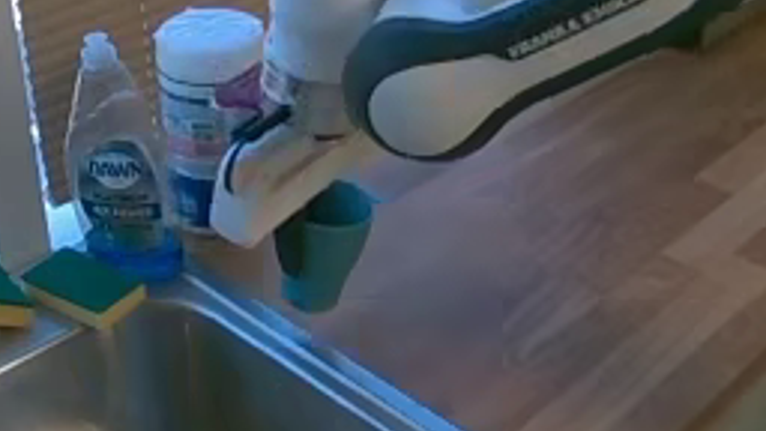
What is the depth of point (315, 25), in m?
0.823
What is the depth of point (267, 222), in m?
0.898
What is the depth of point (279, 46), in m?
0.857
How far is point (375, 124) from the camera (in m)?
0.755
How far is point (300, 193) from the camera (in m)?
0.922
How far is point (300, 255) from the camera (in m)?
0.996
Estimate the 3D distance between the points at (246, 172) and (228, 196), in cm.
2.7
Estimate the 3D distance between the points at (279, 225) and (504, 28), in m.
0.330
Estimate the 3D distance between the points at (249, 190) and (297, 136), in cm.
5.6
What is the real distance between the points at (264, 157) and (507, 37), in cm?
22.0
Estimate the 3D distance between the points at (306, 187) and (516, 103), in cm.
23.9
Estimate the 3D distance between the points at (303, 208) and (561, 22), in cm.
32.0
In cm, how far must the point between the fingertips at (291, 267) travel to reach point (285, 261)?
1.5
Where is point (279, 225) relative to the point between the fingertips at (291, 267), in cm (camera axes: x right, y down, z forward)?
-0.9, -3.8, -4.1
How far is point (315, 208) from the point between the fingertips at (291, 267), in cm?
7.2
